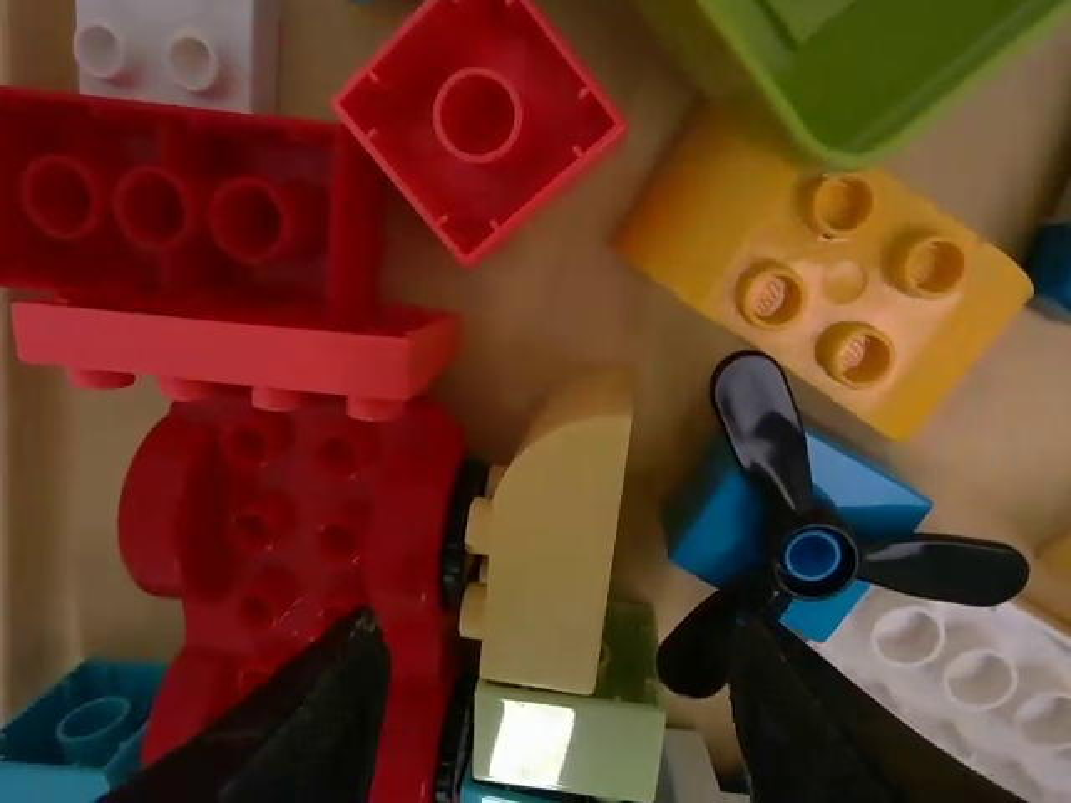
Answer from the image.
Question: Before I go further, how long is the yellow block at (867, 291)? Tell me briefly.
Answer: It measures roughly 60 millimeters.

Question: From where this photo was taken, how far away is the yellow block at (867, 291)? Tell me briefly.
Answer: Its depth is about 99 millimeters.

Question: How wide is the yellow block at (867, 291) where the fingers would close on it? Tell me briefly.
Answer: It measures about 30 millimeters.

